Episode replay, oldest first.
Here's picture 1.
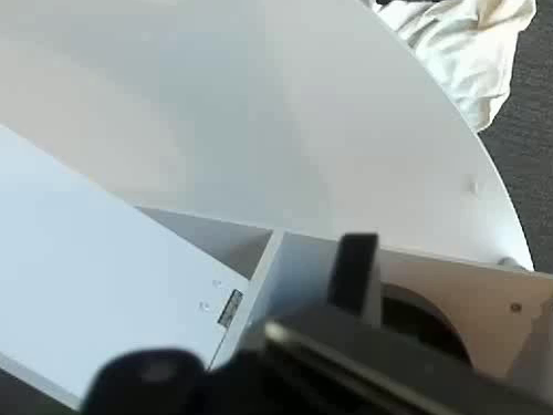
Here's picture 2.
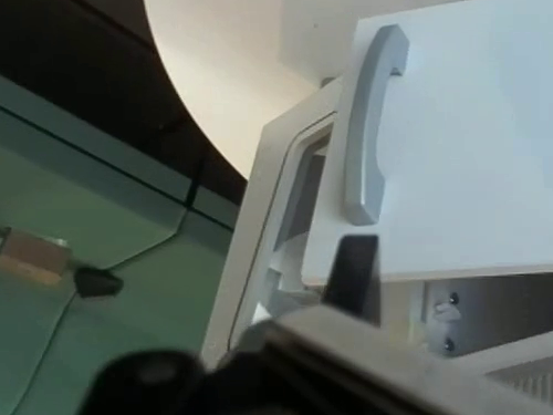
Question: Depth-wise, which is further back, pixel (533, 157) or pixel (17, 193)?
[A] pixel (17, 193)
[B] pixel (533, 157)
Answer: A

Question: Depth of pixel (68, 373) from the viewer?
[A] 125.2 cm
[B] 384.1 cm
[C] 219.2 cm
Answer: C

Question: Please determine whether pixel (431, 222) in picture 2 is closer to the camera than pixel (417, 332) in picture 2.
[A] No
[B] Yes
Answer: B

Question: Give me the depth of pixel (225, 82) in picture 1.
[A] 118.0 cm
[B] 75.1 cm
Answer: B

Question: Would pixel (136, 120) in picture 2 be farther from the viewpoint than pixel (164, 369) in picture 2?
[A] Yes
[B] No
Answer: A

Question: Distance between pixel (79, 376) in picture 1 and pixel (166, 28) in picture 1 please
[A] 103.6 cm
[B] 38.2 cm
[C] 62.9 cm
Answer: B

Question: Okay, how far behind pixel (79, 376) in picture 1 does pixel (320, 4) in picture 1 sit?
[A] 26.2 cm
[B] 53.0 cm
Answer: A

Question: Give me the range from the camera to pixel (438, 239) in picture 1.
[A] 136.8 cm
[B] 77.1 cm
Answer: B

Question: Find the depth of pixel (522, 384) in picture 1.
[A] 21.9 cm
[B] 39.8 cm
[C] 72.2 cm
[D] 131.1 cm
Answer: C

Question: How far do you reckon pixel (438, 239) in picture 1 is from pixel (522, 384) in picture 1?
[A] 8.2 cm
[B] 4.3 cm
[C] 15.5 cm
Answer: C

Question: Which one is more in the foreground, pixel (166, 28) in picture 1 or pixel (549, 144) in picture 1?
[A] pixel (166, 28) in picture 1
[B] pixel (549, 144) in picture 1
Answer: A

